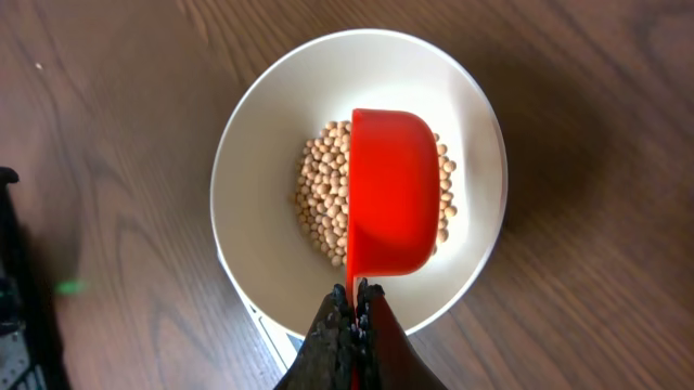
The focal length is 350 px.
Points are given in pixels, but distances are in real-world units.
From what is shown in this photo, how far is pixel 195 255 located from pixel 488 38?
323 mm

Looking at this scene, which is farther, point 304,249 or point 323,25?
point 323,25

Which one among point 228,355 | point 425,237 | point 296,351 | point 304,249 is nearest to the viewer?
point 425,237

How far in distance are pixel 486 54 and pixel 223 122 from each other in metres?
0.249

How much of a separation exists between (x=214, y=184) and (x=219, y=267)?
0.478ft

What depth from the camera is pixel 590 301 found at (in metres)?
0.216

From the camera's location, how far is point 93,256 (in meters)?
0.415

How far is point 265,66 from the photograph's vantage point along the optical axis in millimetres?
343

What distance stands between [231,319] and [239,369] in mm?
44

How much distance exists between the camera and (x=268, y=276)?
216mm

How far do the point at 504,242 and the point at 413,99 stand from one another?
11.5cm

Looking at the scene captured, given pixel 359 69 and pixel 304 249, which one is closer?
pixel 359 69

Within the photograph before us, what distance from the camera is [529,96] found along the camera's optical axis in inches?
9.64

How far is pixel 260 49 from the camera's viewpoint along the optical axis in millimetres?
349

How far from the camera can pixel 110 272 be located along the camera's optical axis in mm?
400

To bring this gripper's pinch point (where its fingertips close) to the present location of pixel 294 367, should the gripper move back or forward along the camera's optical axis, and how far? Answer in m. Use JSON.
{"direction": "back", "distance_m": 0.032}

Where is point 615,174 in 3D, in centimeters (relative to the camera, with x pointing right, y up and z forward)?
(17.1, 1.1, 21.9)

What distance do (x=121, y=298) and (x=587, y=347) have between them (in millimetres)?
431

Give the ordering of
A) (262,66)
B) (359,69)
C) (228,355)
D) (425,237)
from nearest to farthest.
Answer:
(425,237), (359,69), (228,355), (262,66)

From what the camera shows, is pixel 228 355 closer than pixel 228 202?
No

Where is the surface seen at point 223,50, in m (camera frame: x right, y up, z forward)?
(-0.126, 0.150, 0.369)

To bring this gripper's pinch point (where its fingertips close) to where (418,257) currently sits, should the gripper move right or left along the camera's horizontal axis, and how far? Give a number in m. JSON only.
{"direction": "right", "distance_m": 0.021}

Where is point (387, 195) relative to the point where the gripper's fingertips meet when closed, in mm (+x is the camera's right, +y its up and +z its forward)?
(12, 34, 2)

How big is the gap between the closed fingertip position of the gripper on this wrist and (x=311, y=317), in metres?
0.108

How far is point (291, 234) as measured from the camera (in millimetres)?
253

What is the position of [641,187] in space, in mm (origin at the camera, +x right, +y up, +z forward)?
(182, 3, 213)

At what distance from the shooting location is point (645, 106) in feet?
0.713
